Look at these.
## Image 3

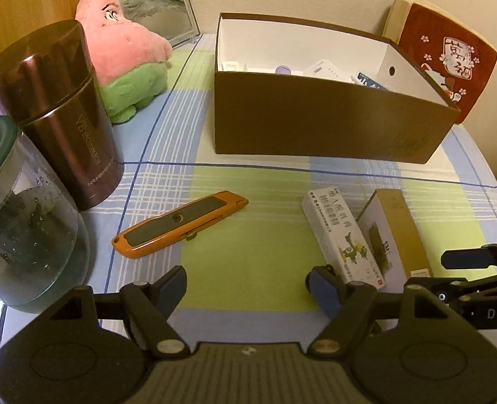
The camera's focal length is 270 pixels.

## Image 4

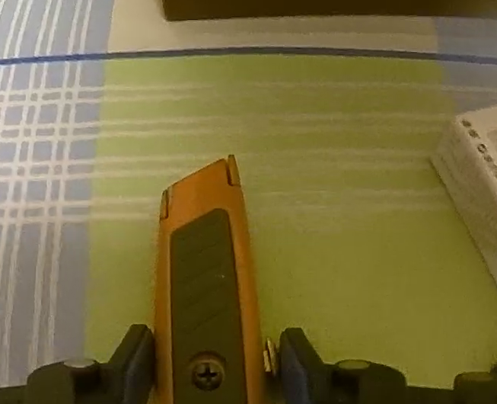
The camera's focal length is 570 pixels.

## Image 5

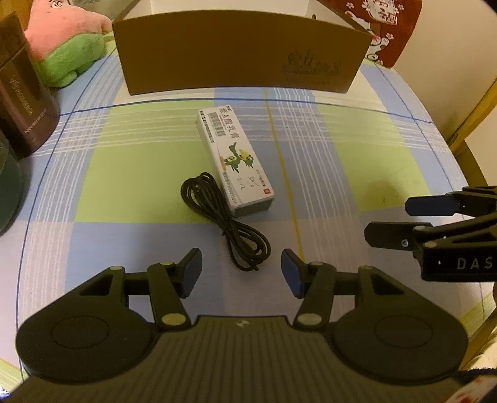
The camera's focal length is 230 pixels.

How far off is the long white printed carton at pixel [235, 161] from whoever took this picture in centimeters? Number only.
21.0

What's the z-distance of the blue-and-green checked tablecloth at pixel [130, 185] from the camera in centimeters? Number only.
21.7

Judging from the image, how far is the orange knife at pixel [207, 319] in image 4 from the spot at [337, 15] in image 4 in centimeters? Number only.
16.2

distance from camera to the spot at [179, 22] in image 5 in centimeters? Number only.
19.9

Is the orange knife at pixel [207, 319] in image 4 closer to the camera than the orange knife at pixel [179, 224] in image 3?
Yep.

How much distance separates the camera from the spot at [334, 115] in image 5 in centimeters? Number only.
30.2

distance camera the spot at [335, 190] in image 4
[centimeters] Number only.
20.5

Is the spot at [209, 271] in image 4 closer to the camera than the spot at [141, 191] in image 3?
Yep.

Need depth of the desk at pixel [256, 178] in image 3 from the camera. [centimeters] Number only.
32.0

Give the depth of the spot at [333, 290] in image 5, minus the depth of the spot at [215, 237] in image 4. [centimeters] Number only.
-8.8

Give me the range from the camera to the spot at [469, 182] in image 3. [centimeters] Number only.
36.4

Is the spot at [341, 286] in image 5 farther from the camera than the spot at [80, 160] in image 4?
Nope.

